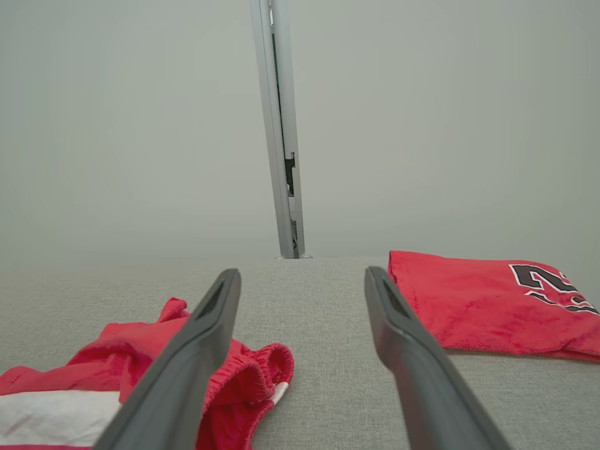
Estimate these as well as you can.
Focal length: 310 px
Along the camera's viewing axis, the spot at pixel (221, 52) is 675 millimetres out.
Along the camera's viewing axis, the spot at pixel (212, 50) is 674 millimetres out.
Along the camera's viewing axis, the spot at pixel (538, 152) is 697 millimetres out.
Along the camera's viewing axis, the spot at pixel (592, 254) is 761 millimetres out.
